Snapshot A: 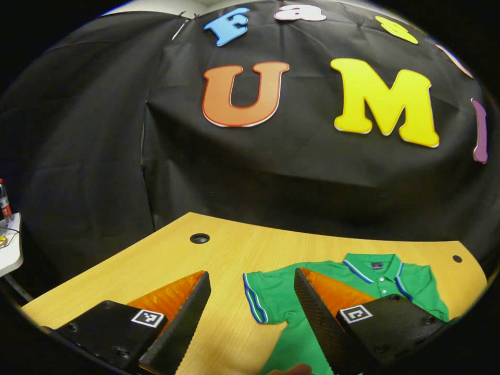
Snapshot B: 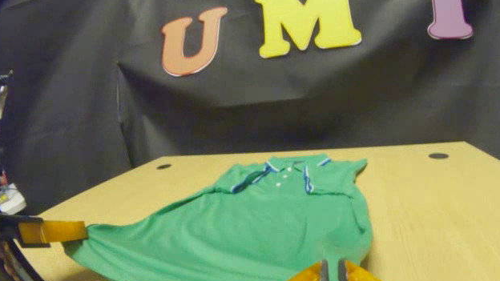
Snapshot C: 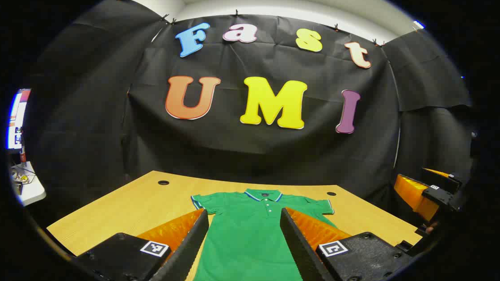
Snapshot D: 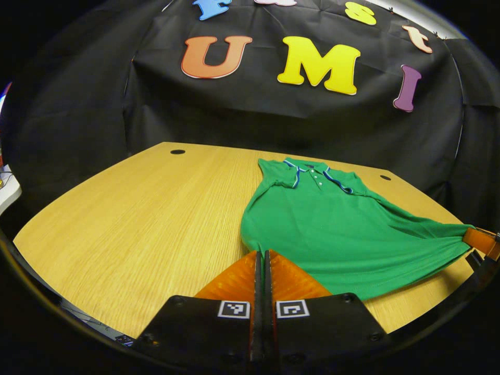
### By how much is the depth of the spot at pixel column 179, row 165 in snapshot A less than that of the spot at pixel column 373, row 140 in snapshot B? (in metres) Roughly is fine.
0.13

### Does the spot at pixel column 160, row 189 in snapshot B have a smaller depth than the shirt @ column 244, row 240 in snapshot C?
no

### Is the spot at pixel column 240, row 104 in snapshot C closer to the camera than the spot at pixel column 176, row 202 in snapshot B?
no

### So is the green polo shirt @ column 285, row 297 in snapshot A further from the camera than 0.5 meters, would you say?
no

